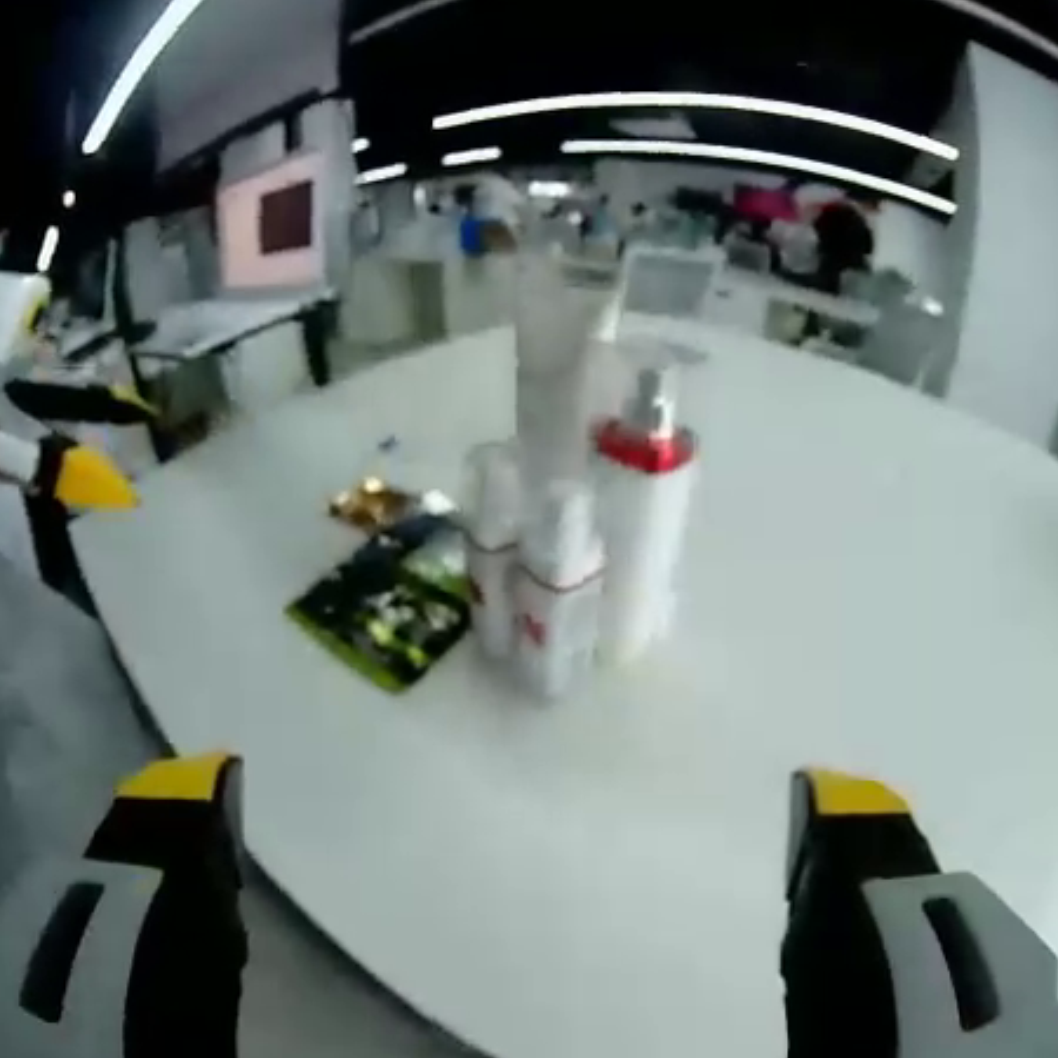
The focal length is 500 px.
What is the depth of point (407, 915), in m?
0.157
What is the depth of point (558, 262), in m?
2.369
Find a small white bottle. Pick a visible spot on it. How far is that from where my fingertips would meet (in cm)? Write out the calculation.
Where the fingertips would meet: pixel (541, 744), depth ≈ 12.8 cm
Small white bottle: pixel (560, 558), depth ≈ 19.5 cm
Ahead = object depth - fingertip depth = 19.5 - 12.8 = 6.7 cm
Right of the fingertips ≈ 1.3 cm
Down from the fingertips ≈ -4.8 cm
Straight-line distance = √(ahead² + right² + down²) = √(6.7² + 1.3² + (-4.8)²) = 8.3 cm
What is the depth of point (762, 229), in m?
3.248
